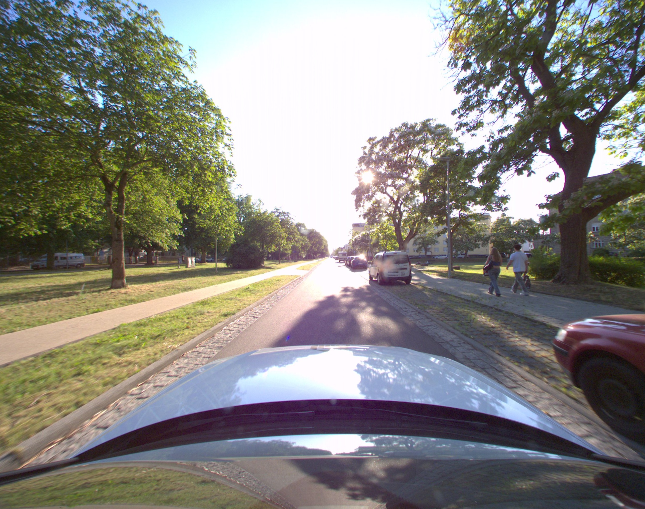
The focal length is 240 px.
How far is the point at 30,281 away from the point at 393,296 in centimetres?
1918

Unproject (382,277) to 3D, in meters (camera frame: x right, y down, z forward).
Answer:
(2.89, 1.23, 12.50)

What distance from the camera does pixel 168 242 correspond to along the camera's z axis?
25.9 meters

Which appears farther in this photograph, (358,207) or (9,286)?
(358,207)

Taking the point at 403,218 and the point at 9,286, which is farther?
the point at 403,218

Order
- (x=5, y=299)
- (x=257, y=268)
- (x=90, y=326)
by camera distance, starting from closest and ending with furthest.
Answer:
(x=90, y=326) → (x=5, y=299) → (x=257, y=268)

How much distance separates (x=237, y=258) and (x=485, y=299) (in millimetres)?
23328

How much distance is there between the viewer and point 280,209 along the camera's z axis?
39455 mm

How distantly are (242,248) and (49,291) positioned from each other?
17.3m

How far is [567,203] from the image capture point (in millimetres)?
7295

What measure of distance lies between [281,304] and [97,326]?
4364 millimetres

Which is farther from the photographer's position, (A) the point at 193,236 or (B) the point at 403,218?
(A) the point at 193,236

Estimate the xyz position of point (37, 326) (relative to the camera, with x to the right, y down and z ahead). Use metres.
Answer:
(-5.94, 1.49, 4.95)

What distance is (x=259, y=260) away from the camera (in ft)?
86.5

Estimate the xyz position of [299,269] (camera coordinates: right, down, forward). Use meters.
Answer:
(-3.33, 1.89, 28.89)

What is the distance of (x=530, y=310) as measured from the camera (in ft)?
19.4

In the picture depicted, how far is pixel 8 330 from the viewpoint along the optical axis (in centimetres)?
472

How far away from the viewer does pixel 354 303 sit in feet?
25.0

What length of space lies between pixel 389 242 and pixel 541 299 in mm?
33918

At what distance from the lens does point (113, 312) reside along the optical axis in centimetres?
630

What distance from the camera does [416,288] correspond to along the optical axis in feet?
35.2

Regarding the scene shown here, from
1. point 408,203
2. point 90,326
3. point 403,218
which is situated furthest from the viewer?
point 403,218

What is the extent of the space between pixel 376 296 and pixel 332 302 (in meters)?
2.17
